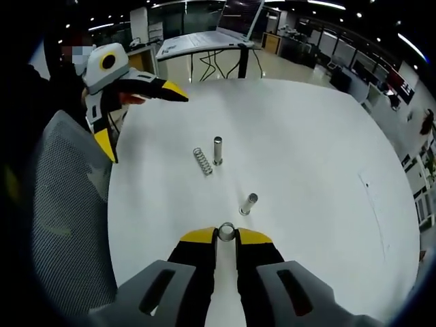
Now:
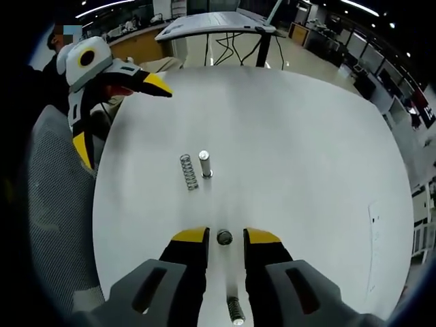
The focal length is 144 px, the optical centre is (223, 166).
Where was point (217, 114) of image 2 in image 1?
[217, 118]
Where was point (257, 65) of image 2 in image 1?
[239, 76]
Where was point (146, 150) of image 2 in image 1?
[159, 151]
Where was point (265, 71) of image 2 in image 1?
[249, 81]
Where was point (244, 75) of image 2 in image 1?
[231, 86]
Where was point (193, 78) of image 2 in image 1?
[190, 92]
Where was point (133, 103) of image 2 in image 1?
[139, 114]
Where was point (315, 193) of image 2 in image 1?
[308, 168]
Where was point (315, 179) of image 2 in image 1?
[306, 157]
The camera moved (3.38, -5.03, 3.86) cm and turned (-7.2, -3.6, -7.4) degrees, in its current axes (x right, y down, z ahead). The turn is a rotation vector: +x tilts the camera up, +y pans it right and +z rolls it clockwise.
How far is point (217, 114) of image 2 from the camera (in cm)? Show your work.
Match in image 1: (217, 118)
Lens distortion: small
Corrected for the turn = (217, 118) rotated by (7.2, 3.6, 7.4) degrees = (234, 97)
Parallax in x = 234 - 217 = 17 px
Pixels from centre = 234 - 223 = 11 px
Depth = (focal length × move right - pixels from centre × move ahead) / parallax = (144 × 3.38 - 11 × 3.86) / 17 = (486.72 - 42.46) / 17 = 444.26 / 17 = 26.1 cm
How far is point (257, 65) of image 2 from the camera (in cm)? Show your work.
Match in image 1: (239, 76)
Lens distortion: too large to triangulate
Depth ≈ 47.8 cm
